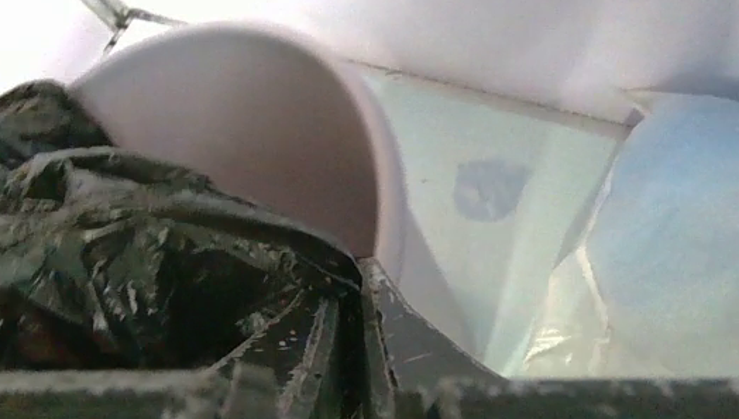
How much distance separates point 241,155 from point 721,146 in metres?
0.272

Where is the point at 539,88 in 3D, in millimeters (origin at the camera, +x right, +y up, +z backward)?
(144, 103, -519)

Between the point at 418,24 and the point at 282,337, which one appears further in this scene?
the point at 418,24

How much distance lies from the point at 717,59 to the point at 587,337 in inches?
7.75

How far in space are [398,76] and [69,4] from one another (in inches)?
17.92

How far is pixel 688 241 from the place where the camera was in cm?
32.9

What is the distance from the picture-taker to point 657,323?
342 millimetres

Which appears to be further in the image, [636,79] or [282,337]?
[636,79]

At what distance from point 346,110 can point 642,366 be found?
0.233 metres

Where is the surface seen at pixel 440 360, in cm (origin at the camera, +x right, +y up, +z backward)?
(1.0, -2.0, -8.3)

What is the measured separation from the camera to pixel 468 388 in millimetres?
35

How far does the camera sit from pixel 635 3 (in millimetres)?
383

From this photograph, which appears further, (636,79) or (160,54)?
(636,79)

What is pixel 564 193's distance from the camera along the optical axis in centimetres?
48.2

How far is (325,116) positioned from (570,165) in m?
0.264

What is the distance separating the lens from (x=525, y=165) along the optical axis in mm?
504

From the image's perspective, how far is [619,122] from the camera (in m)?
0.498

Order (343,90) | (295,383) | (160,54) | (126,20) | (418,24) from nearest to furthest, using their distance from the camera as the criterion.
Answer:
1. (295,383)
2. (343,90)
3. (160,54)
4. (418,24)
5. (126,20)

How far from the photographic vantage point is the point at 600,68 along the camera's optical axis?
0.456m

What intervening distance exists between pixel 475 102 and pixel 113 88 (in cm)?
32.6

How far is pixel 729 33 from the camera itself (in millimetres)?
368

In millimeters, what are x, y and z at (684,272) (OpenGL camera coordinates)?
(167, -34, -327)

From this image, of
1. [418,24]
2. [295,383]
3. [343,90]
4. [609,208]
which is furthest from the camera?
[418,24]
